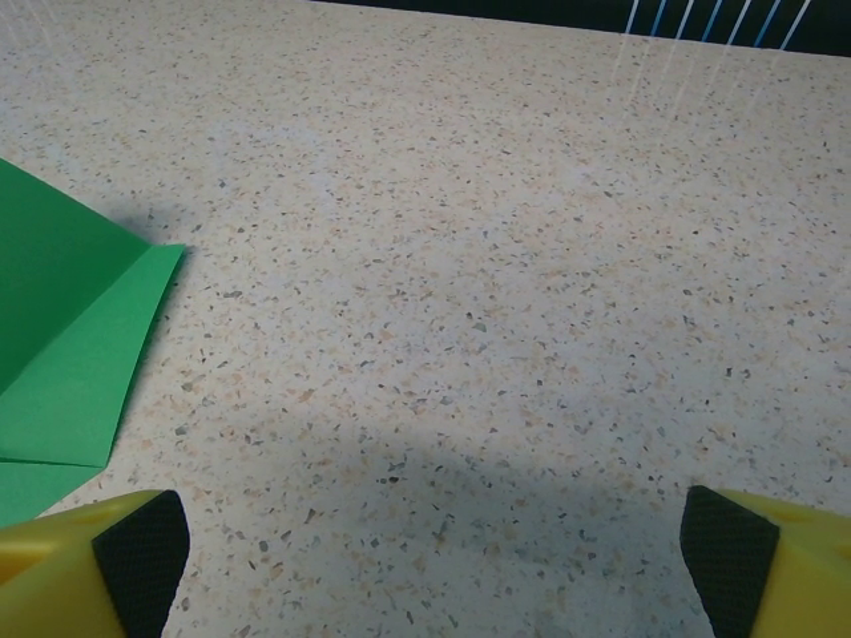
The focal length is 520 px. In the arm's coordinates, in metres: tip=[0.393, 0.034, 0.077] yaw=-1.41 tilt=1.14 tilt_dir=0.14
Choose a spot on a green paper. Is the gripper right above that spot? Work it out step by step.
Green paper: pixel (84, 285)
Spot straight below the gripper: (426, 599)
Offset right in the image: about -0.134 m
Offset up in the image: about 0.107 m
Image right, in the arm's axes = (cos(yaw), sin(yaw)) = (cos(-1.41), sin(-1.41)) = (0.160, -0.987)
Image up, in the arm's axes = (-sin(yaw), cos(yaw)) = (0.987, 0.160)
Move = offset right * image right + offset up * image up = -0.134 * (0.160, -0.987) + 0.107 * (0.987, 0.160) = (0.084, 0.149) m
New position = tip + move = (0.393, 0.034) + (0.084, 0.149) = (0.477, 0.183) m
Distance to move = sqrt(0.084^2 + 0.149^2) = 0.171 m
Lined up (within 0.02 m)? 0.171 >= 0.02, so no
